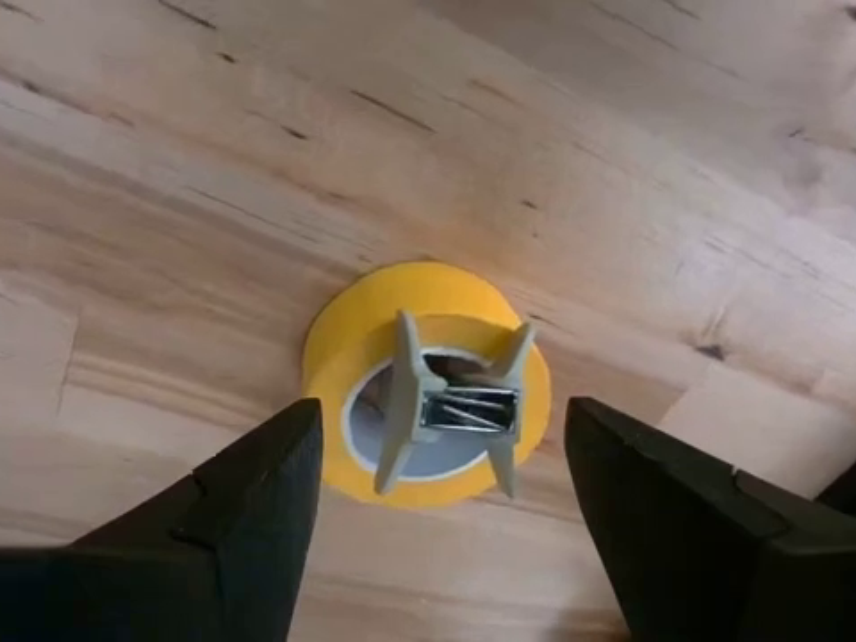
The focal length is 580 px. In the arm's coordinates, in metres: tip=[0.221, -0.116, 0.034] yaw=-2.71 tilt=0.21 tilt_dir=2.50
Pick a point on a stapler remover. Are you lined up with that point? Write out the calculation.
Stapler remover: pixel (453, 407)
Spot straight below the gripper: (447, 387)
Error right in the picture ~ 0.001 m
Error up in the picture ~ -0.005 m
Picture right, in the arm's axes = (cos(yaw), sin(yaw)) = (cos(-2.71), sin(-2.71)) = (-0.908, -0.418)
Picture up, in the arm's axes = (-sin(yaw), cos(yaw)) = (0.418, -0.908)
Move = error right * picture right + error up * picture up = 0.001 * (-0.908, -0.418) + (-0.005) * (0.418, -0.908) = (-0.003, 0.004) m
Goal = tip + move = (0.221, -0.116) + (-0.003, 0.004) = (0.218, -0.112) m
Length of the move = sqrt((-0.003)**2 + 0.004**2) = 0.005 m
Lined up (within 0.02 m)? 0.005 < 0.02, so yes
